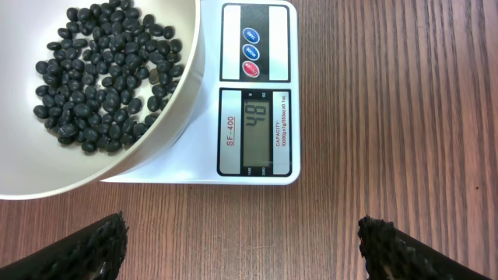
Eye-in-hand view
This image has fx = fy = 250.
Query: What is the position of the display in centimetres, measured from the camera along the axes x forward, y left, z up?
Result: (19.6, -0.6, 2.6)
